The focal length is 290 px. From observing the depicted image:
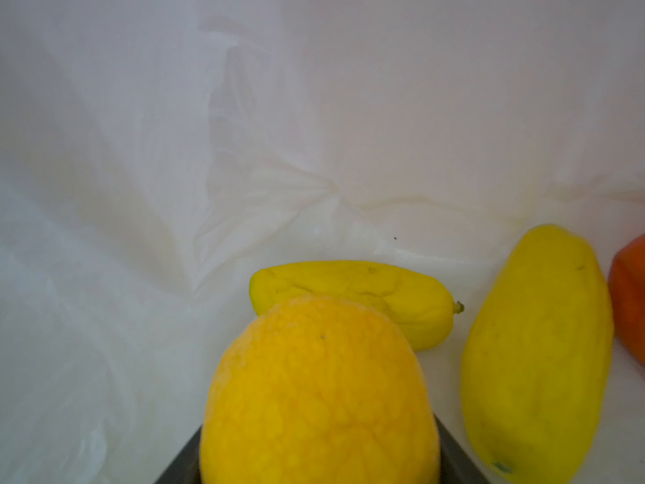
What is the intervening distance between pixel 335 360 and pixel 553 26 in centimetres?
27.4

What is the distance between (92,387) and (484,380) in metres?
0.245

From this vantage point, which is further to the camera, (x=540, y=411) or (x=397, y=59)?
(x=397, y=59)

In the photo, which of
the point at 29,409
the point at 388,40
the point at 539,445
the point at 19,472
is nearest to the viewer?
the point at 539,445

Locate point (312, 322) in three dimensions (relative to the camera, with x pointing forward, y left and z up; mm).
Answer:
(76, 3, -20)

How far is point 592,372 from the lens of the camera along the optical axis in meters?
0.118

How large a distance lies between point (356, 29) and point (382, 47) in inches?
1.04

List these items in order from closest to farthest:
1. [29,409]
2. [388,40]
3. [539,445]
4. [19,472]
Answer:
[539,445], [19,472], [29,409], [388,40]

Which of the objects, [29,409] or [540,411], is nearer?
[540,411]

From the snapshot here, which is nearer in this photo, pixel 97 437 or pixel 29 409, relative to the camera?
pixel 97 437

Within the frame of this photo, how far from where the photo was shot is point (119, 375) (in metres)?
0.202

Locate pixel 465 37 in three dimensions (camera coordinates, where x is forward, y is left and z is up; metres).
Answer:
(0.241, -0.113, 0.150)

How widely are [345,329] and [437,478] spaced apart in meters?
0.042

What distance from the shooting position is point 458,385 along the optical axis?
0.156 metres

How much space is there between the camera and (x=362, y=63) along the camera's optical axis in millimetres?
271

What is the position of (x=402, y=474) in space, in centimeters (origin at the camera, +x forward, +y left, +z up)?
(6.2, -1.8, -4.8)

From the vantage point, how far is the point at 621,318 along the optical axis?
0.145m

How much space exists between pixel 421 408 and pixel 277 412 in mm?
36

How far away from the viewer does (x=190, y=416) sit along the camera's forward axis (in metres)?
0.171

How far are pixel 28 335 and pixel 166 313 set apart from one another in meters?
0.130

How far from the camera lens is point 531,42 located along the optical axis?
0.737ft

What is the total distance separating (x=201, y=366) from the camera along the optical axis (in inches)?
7.67

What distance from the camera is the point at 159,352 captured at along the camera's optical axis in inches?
8.29
